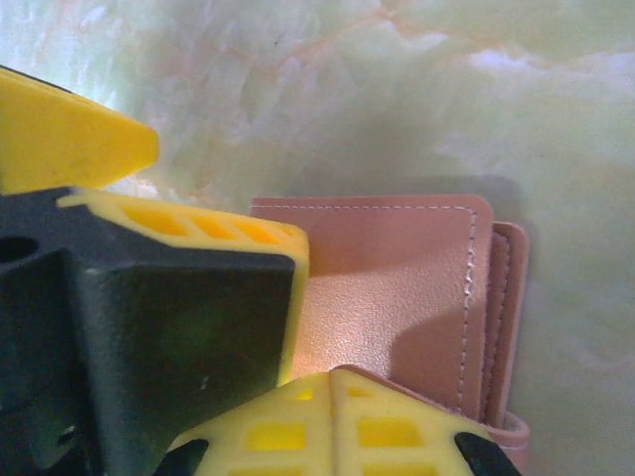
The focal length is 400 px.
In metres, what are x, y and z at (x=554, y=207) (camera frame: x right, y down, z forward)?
(0.051, -0.007, 0.084)

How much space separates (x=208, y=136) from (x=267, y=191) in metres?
0.04

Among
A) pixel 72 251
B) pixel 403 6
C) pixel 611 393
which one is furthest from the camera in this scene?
pixel 403 6

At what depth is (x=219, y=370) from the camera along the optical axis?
0.225 feet

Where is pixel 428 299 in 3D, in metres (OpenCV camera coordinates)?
(0.025, 0.014, 0.088)

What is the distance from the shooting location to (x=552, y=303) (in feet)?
0.27

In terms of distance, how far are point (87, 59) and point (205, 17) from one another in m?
0.11

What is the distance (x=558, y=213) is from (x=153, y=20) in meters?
0.19

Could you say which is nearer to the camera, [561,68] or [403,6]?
[561,68]

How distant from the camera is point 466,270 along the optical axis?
83 mm

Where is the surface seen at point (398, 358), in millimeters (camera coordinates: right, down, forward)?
(19, 28, 91)

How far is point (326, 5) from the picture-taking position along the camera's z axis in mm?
124

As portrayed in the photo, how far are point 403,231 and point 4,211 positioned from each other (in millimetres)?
73

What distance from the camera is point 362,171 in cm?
11.4

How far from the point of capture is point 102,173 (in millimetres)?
156

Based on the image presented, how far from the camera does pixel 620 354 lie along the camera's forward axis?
7.6 centimetres

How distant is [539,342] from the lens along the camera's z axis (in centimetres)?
8.5

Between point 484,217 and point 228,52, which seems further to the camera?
point 228,52

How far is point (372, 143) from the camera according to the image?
11.2cm

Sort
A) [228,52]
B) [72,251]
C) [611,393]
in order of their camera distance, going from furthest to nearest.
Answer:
[228,52] → [611,393] → [72,251]

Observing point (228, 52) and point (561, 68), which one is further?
point (228, 52)

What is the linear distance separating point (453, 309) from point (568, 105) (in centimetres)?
5.0

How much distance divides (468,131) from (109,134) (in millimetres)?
131
